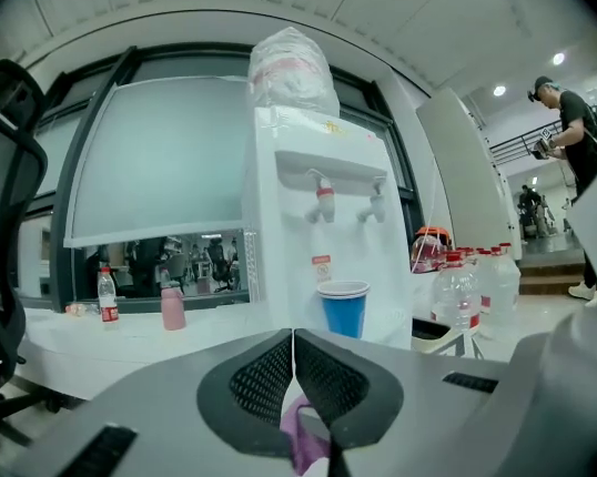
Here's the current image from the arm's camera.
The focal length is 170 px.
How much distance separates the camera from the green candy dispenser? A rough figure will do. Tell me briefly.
The camera can't see the green candy dispenser from here.
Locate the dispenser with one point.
(x=305, y=205)
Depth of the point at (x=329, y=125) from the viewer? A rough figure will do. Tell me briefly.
The camera sees the point at (x=329, y=125) at a depth of 11 inches.
